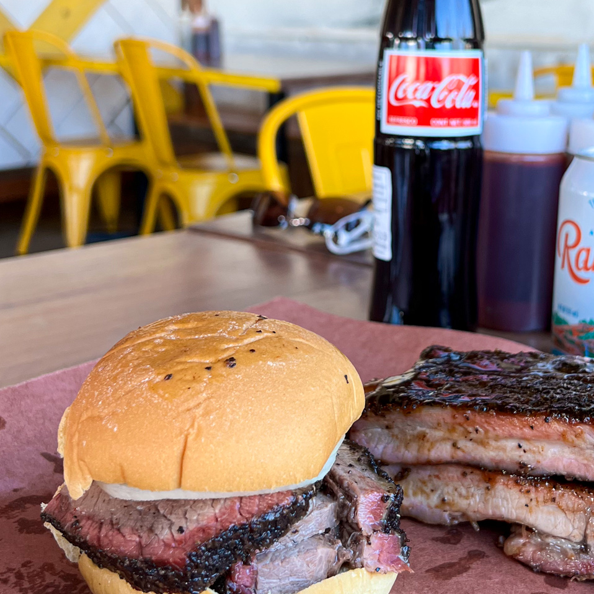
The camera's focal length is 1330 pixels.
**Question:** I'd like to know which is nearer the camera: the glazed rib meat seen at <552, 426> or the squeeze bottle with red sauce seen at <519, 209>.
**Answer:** the glazed rib meat

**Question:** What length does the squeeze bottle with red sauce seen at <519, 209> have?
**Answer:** approximately 6.3 inches

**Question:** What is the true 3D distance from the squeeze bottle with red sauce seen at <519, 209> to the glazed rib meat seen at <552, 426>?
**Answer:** approximately 8.2 inches

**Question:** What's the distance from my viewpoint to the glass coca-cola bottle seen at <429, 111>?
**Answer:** approximately 27.9 inches

